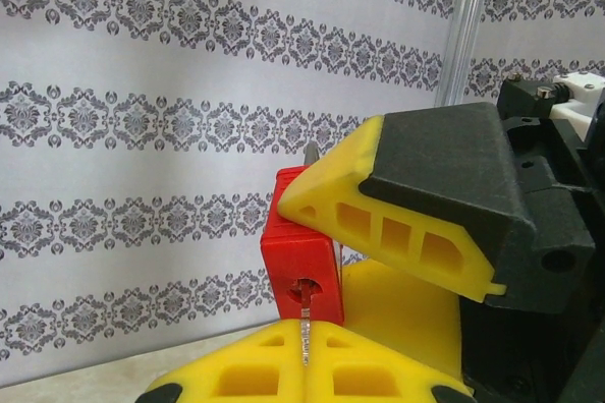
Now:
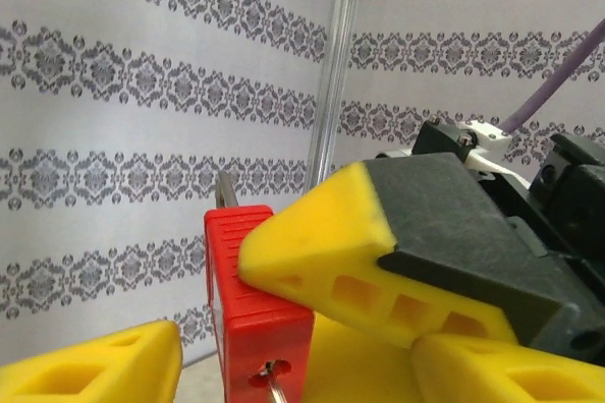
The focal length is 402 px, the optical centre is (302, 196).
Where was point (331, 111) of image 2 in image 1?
[458, 71]
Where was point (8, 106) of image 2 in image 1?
[157, 59]
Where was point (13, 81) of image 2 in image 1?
[161, 37]
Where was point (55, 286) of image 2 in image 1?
[188, 221]
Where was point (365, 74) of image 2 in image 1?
[500, 27]
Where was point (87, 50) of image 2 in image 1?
[220, 8]
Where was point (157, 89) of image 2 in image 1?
[280, 44]
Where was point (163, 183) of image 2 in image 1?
[283, 137]
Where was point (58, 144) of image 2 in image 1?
[194, 94]
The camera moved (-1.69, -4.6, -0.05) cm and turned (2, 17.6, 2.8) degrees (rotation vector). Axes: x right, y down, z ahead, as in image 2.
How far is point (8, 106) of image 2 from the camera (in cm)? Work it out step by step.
In image 1: (157, 59)
Lens distortion: small
With the camera's turn undone = (157, 59) rotated by (-2, -17.6, -2.8) degrees = (-11, 63)
Shift in y = 63 - 106 = -43 px
Pixels from centre = 63 - 196 = -133 px
Depth = (focal length * move down - pixels from centre * move ahead) / shift = (402 * (-4.6) - (-133) * (-0.05)) / (-43) = (-1849.2 - 6.65) / (-43) = -1855.85 / (-43) = 43.2 cm
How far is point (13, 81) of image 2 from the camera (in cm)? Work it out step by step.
In image 1: (161, 37)
Lens distortion: small
With the camera's turn undone = (161, 37) rotated by (-2, -17.6, -2.8) degrees = (-6, 37)
Shift in y = 37 - 81 = -44 px
Pixels from centre = 37 - 196 = -159 px
Depth = (focal length * move down - pixels from centre * move ahead) / shift = (402 * (-4.6) - (-159) * (-0.05)) / (-44) = (-1849.2 - 7.95) / (-44) = -1857.15 / (-44) = 42.2 cm
